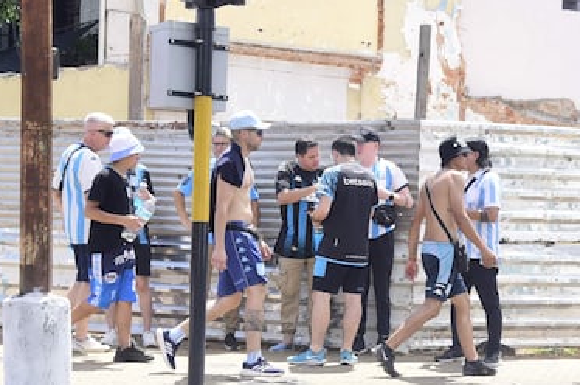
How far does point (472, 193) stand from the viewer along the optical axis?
436 inches

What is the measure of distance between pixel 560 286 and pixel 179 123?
4095mm

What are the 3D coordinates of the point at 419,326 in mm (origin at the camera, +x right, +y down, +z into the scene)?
(1043, 1081, 10284)

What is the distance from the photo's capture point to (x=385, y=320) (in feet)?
37.4

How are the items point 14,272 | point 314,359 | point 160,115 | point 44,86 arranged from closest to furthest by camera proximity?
1. point 44,86
2. point 314,359
3. point 14,272
4. point 160,115

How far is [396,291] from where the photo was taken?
1163cm

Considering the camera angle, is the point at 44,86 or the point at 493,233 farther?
the point at 493,233

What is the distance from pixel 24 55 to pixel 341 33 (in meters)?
19.9

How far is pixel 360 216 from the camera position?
34.2ft

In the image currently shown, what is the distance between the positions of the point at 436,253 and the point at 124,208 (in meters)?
2.56

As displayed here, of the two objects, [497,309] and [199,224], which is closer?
[199,224]

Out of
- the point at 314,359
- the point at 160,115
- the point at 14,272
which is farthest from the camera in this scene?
the point at 160,115

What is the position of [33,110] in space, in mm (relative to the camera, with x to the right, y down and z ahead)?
(-1678, -532, 8480)

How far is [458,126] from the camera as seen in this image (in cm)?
1184

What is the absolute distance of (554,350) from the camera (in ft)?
39.9

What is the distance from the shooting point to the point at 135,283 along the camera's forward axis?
38.5ft

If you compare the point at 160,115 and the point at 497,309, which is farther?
the point at 160,115

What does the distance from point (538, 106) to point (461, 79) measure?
3.43m

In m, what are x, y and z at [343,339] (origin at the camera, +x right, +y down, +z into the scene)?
(0.44, 1.21, 10.57)

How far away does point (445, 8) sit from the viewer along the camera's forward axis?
29.6 m

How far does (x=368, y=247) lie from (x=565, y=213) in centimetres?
260

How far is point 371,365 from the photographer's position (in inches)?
428

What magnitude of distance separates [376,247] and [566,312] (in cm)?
222
